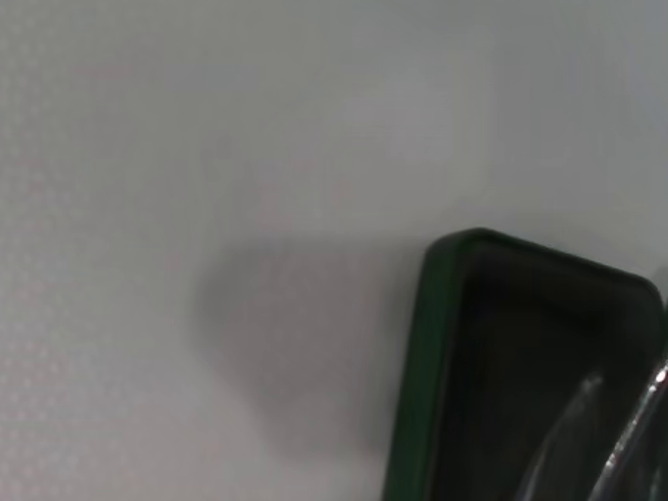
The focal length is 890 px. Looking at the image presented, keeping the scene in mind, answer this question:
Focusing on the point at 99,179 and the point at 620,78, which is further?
the point at 620,78

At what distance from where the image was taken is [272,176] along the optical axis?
219 mm

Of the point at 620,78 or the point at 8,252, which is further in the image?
the point at 620,78

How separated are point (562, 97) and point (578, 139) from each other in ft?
0.043

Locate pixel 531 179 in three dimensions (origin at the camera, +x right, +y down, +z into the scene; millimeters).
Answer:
(55, -20, 248)

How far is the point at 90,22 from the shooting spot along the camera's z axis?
0.204 metres

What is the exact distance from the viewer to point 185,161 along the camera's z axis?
0.210m

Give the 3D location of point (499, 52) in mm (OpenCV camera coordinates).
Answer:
(47, -56, 252)

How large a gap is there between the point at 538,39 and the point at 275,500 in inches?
5.86

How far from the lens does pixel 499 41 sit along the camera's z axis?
0.252 meters

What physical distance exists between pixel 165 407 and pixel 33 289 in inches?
1.52

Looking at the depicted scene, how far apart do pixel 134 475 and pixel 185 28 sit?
103 mm

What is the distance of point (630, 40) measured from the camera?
10.73 inches

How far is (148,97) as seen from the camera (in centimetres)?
20.8

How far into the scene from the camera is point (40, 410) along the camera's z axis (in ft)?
0.625

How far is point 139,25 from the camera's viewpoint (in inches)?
8.22

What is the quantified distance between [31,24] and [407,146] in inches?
3.78

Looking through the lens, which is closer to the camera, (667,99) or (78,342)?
(78,342)

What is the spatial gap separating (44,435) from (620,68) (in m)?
0.191

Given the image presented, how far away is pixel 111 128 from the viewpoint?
8.02 inches

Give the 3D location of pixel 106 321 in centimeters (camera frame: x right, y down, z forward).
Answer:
(-5.0, 1.6, 20.0)
